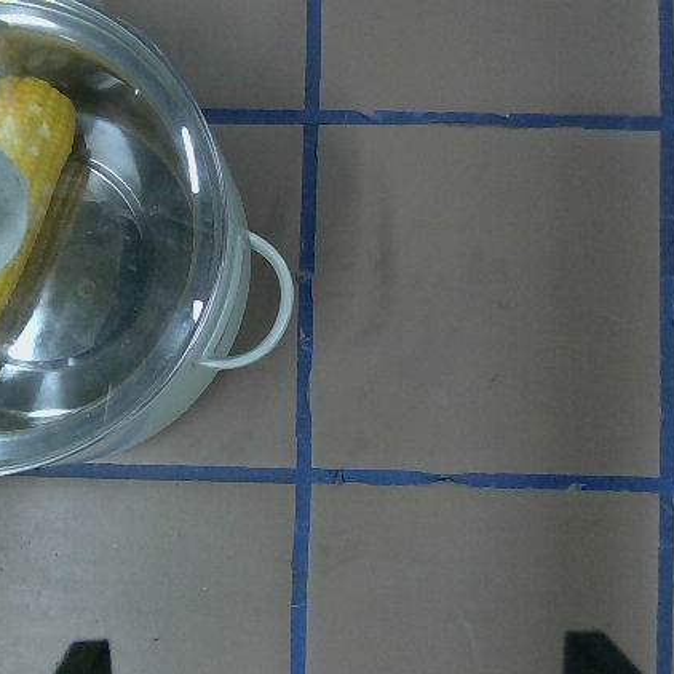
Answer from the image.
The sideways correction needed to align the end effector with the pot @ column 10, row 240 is 13.0cm left.
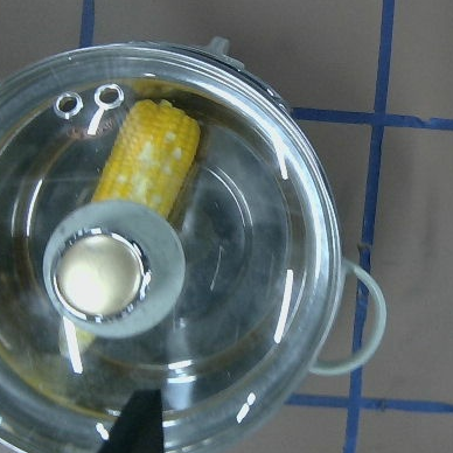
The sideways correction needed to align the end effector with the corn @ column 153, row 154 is 9.6cm left.
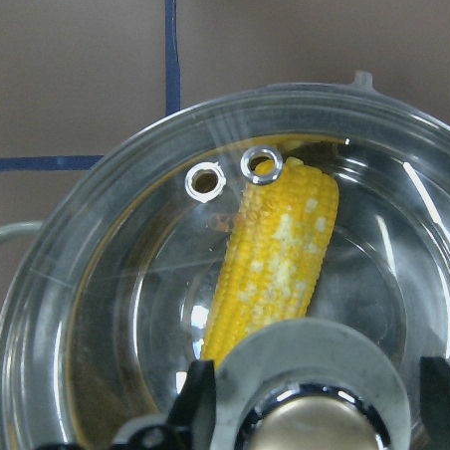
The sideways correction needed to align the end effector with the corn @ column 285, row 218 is 1.1cm left.
